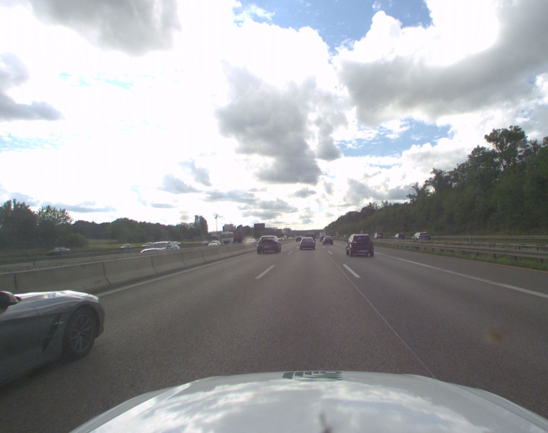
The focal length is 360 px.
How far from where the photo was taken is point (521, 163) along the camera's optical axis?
2128 inches

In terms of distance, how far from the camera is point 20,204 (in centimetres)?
6586

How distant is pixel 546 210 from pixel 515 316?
134 feet

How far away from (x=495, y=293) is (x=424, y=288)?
5.80ft

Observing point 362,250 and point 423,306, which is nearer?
point 423,306

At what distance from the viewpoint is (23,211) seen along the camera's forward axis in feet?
210

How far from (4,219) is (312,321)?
72.3 m

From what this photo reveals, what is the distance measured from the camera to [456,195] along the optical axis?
66.5 m

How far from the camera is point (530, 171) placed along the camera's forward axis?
48429mm

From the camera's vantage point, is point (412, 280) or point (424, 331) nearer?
point (424, 331)

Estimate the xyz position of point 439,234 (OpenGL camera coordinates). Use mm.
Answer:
(30476, -3191, -63101)

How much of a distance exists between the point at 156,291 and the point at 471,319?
8482 mm

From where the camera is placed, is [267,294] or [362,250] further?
[362,250]

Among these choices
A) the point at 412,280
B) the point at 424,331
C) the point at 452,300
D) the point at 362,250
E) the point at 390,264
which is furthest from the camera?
the point at 362,250

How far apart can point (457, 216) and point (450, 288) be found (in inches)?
2394

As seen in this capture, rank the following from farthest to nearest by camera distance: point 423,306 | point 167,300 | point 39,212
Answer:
point 39,212, point 167,300, point 423,306

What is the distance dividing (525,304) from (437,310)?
2.03 metres

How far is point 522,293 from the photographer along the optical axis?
26.9 ft

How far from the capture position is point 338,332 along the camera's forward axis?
18.0 feet

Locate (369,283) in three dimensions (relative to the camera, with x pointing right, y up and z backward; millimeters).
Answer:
(3068, -2081, -11069)

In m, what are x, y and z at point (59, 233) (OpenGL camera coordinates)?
(-39.68, -3.28, -71.40)

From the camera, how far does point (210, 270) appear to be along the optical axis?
56.3 ft

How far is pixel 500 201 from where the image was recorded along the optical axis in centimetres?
4663
